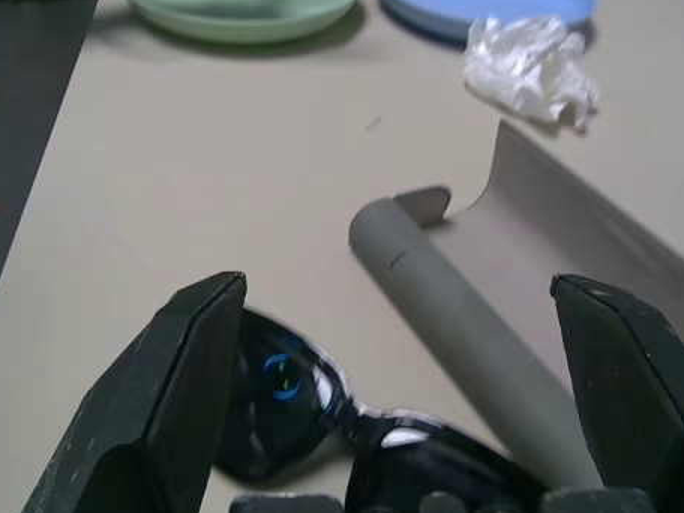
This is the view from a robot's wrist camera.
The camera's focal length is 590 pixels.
- Say which is more distant from the camera: the spot at (560,266) or the sunglasses near (314,402).
- the spot at (560,266)
- i need the depth for the spot at (254,360)
- approx. 22.0 centimeters
- please estimate depth for the spot at (389,12)
- approx. 49.2 centimeters
- Which one's nearer, the spot at (228,89) or the spot at (572,311)?
- the spot at (572,311)
- What is the depth value of the spot at (242,432)?
- approx. 20.5 centimeters
- what depth is the spot at (291,504) at
- approx. 6.2 centimeters
